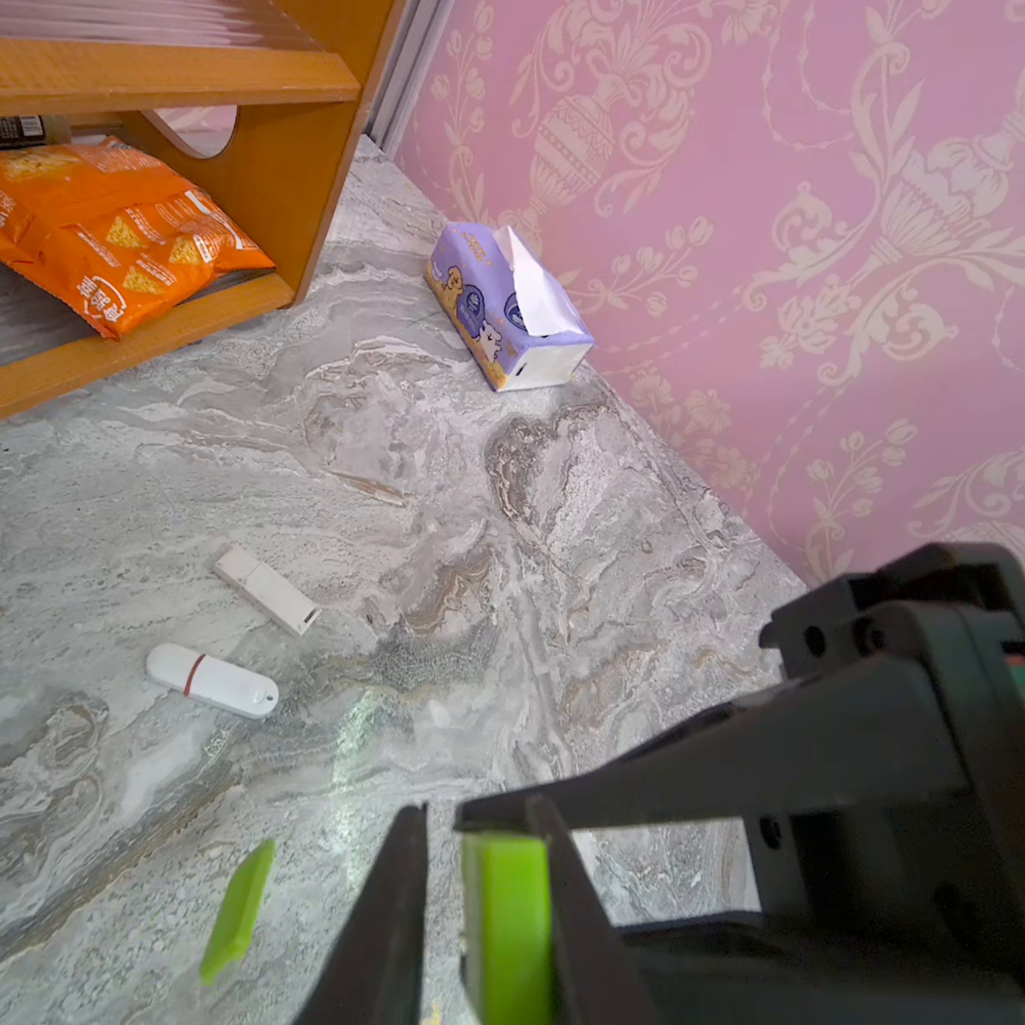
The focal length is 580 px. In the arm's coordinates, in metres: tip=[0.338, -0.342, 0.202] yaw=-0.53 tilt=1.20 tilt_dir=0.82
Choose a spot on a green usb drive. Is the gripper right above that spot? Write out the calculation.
Green usb drive: at (505, 921)
Where the gripper would land: (249, 918)
Error right in the image: about -0.009 m, ignoring height (the point only appears right of the landing spot because of the viewpoint)
Error up in the image: about -0.014 m
Image right, in the arm's axes = (cos(yaw), sin(yaw)) = (cos(-0.53), sin(-0.53)) = (0.863, -0.506)
Image up, in the arm's axes = (-sin(yaw), cos(yaw)) = (0.506, 0.863)
Move = error right * image right + error up * image up = -0.009 * (0.863, -0.506) + (-0.014) * (0.506, 0.863) = (-0.015, -0.008) m
Goal = tip + move = (0.338, -0.342) + (-0.015, -0.008) = (0.323, -0.350) m
Length of the move = sqrt((-0.015)^2 + (-0.008)^2) = 0.017 m
Lined up (within 0.02 m)? 0.017 < 0.02, so yes
